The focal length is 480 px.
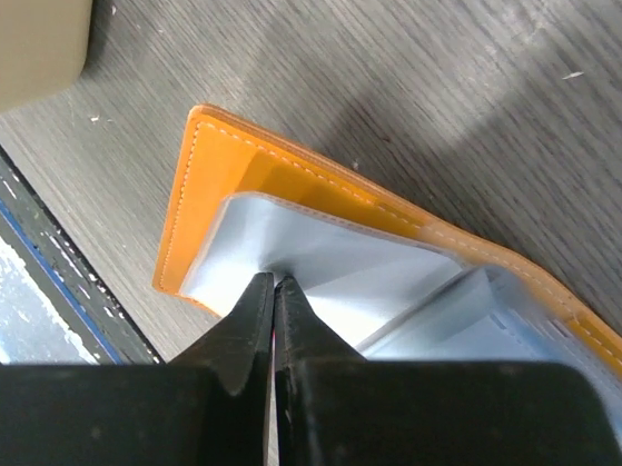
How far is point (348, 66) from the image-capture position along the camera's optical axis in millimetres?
119

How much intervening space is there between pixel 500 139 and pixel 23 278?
410 millimetres

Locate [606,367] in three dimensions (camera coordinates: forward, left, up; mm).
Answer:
(110, -65, -30)

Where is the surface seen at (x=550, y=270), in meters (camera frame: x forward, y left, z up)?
(0.114, -0.055, -0.009)

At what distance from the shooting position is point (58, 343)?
1.385ft

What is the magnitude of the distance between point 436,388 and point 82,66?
19.0 centimetres

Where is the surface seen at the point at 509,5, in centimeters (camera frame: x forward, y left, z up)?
(9.3, -3.8, 4.3)

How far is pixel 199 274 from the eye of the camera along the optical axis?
147 millimetres

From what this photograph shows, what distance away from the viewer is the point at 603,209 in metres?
0.101

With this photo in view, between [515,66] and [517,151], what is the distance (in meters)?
0.018

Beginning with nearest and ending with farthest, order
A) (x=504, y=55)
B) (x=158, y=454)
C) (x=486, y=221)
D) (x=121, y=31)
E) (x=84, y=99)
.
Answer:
1. (x=158, y=454)
2. (x=504, y=55)
3. (x=486, y=221)
4. (x=121, y=31)
5. (x=84, y=99)

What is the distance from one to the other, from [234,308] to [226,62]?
0.076 m

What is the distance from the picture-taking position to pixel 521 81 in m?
0.098

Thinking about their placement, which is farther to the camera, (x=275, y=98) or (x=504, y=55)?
(x=275, y=98)

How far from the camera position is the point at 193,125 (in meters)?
0.106

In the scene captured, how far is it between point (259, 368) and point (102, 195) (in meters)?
0.189

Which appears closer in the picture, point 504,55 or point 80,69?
point 504,55

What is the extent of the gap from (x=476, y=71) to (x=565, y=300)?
0.179 ft

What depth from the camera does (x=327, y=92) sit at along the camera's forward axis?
127 millimetres

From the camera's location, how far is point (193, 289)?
15.6cm

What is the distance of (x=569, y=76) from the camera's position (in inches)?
3.65

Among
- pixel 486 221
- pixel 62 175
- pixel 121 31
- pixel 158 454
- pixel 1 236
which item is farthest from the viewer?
pixel 1 236

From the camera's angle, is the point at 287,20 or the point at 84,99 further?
the point at 84,99
